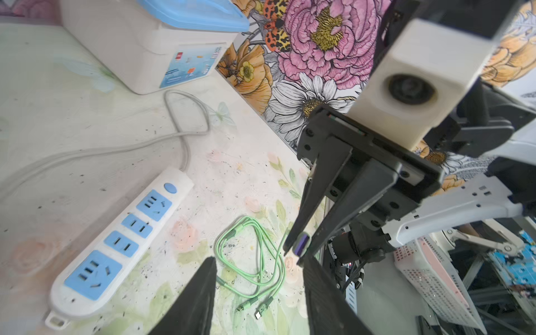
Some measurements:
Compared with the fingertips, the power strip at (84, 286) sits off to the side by eighteen centimetres to the left.
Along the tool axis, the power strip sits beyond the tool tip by five centimetres.
